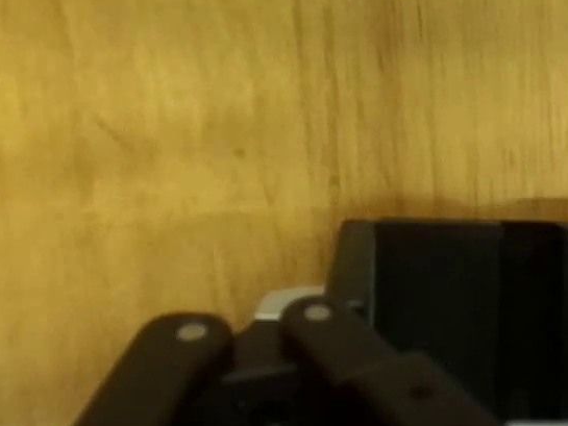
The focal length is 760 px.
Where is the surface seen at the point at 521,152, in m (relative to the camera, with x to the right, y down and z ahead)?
(0.053, -0.013, 0.165)

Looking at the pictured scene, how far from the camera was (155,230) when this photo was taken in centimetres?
16.7

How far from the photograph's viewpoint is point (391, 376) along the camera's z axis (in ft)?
0.320

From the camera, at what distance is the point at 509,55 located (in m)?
0.164

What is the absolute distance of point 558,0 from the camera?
0.536ft

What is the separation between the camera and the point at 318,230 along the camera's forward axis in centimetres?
16.7

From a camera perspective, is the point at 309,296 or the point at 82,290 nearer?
the point at 309,296

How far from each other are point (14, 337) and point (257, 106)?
0.227ft

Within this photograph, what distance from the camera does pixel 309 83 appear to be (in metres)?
0.165

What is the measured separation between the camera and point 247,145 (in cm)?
16.6

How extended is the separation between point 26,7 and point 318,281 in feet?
0.277

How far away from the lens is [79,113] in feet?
0.546

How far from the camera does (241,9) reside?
165 millimetres

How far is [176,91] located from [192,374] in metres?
0.076

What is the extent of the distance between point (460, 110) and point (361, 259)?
47 mm

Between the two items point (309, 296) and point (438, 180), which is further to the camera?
point (438, 180)

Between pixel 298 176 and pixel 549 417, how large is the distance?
7.2 cm

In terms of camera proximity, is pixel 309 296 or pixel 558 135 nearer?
pixel 309 296

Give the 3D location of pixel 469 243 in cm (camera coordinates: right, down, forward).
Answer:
(3.7, 0.6, 15.2)

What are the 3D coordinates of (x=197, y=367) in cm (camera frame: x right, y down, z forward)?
(-1.1, 2.1, 10.9)
